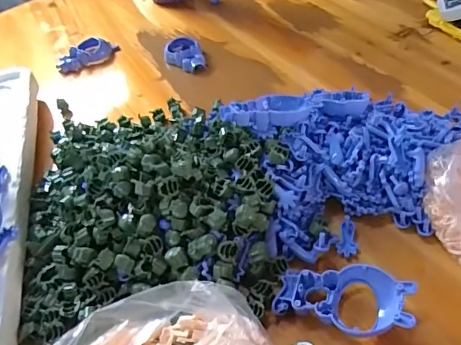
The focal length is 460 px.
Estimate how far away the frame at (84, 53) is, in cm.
76.0
